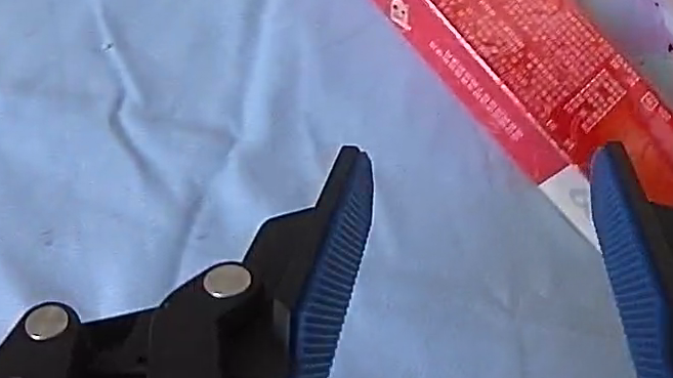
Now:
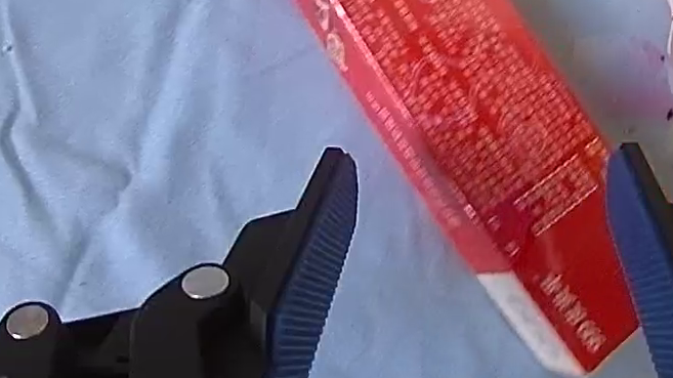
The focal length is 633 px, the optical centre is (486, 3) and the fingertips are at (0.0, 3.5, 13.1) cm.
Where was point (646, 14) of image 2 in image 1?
out of view
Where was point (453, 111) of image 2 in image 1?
[505, 42]
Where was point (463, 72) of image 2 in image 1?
[507, 12]
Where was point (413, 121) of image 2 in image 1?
[475, 52]
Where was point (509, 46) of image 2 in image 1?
out of view
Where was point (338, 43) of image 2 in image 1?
[402, 6]
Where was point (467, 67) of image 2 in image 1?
[510, 8]
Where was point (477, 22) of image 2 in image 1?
out of view
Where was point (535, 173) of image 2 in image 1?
[576, 84]
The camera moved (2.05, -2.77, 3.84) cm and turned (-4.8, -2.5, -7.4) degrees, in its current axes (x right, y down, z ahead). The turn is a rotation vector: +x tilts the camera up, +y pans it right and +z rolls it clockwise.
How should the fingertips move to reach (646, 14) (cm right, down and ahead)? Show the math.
Same point in image 1: out of view, so can't triangulate
Depth by eye ≈ 20.1 cm
Right of the camera = (x - centre x) * depth / focal length = (646 - 486) * 20.1 / 633 = 5.1 cm
Down from the camera = (y - centre y) * depth / focal length = (14 - 3) * 20.1 / 633 = 0.3 cm
Offset = (right, down, depth) - fingertips = (5.1, 0.3, 20.1) - (0.0, 3.5, 13.1) = (5.1, -3.2, 7.0) cm
If I closed now, would that point be between the fingertips? no
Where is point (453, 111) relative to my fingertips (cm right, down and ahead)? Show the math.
Same point in image 1: (505, 42)
Lens distortion: small
Corrected for the turn = (505, 42) rotated by (4.8, 2.5, 7.4) degrees = (531, -7)
Parallax in y = -7 - 111 = -118 px
Pixels from centre = -7 - 3 = -10 px
Depth = (focal length * move down - pixels from centre * move ahead) / parallax = (633 * (-2.77) - (-10) * 3.84) / (-118) = (-1753.41 - (-38.4)) / (-118) = -1715.01 / (-118) = 14.5 cm
Right of the camera = (x - centre x) * depth / focal length = (453 - 486) * 14.5 / 633 = -0.8 cm
Down from the camera = (y - centre y) * depth / focal length = (111 - 3) * 14.5 / 633 = 2.5 cm
Offset = (right, down, depth) - fingertips = (-0.8, 2.5, 14.5) - (0.0, 3.5, 13.1) = (-0.8, -1.0, 1.4) cm
If I closed now, would that point be between the fingertips? no
